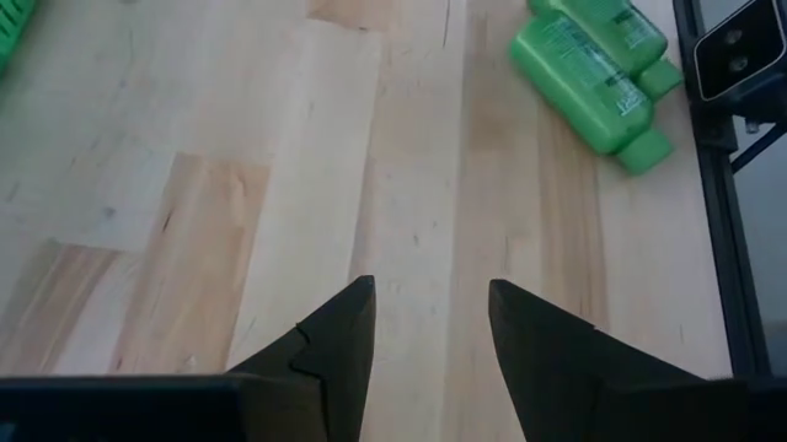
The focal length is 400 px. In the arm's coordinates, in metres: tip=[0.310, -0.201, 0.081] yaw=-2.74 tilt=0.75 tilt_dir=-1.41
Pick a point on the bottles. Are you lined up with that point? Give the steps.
Bottles: at (590, 66)
Spot straight below the gripper: (385, 327)
Gap right in the image ≈ 0.101 m
Gap up in the image ≈ 0.130 m
Image right, in the arm's axes = (cos(yaw), sin(yaw)) = (cos(-2.74), sin(-2.74)) = (-0.920, -0.391)
Image up, in the arm's axes = (-sin(yaw), cos(yaw)) = (0.391, -0.920)
Move = gap right * image right + gap up * image up = 0.101 * (-0.920, -0.391) + 0.130 * (0.391, -0.920) = (-0.042, -0.159) m
Goal = tip + move = (0.310, -0.201) + (-0.042, -0.159) = (0.268, -0.360) m
Length of the move = sqrt((-0.042)^2 + (-0.159)^2) = 0.164 m
Lined up (within 0.02 m)? 0.164 >= 0.02, so no
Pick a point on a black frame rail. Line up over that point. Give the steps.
Black frame rail: at (726, 198)
Spot straight below the gripper: (385, 327)
Gap right in the image ≈ 0.188 m
Gap up in the image ≈ 0.072 m
Image right, in the arm's axes = (cos(yaw), sin(yaw)) = (cos(-2.74), sin(-2.74)) = (-0.920, -0.391)
Image up, in the arm's axes = (-sin(yaw), cos(yaw)) = (0.391, -0.920)
Move = gap right * image right + gap up * image up = 0.188 * (-0.920, -0.391) + 0.072 * (0.391, -0.920) = (-0.145, -0.140) m
Goal = tip + move = (0.310, -0.201) + (-0.145, -0.140) = (0.165, -0.341) m
Length of the move = sqrt((-0.145)^2 + (-0.140)^2) = 0.202 m
Lined up before the move (within 0.02 m)? 0.202 >= 0.02, so no
